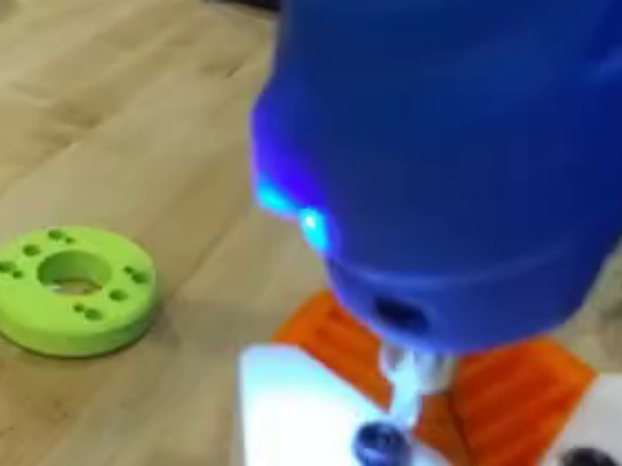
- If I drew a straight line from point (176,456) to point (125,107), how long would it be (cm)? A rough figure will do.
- Around 34 cm
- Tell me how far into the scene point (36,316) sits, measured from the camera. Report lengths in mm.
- Around 372 mm
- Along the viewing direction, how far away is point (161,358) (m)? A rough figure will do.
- Around 0.39 m
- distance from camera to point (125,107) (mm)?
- Around 607 mm
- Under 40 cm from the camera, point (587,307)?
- No
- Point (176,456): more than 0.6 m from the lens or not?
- No
